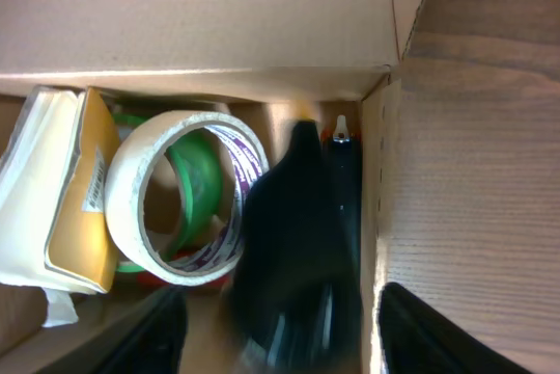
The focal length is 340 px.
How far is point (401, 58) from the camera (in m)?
0.106
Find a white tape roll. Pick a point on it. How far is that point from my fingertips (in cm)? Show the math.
Where the fingertips would meet: pixel (281, 309), depth ≈ 9.5 cm
White tape roll: pixel (200, 268), depth ≈ 18.4 cm
Ahead = object depth - fingertip depth = 18.4 - 9.5 = 8.9 cm
Right of the fingertips ≈ -4.4 cm
Down from the fingertips ≈ 1.0 cm
Total distance = √(ahead² + right² + down²) = √(8.9² + (-4.4)² + 1.0²) = 10.0 cm
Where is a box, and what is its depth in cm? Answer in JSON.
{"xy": [249, 53], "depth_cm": 11.8}
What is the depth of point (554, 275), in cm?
20.4
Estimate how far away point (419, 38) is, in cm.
19.3
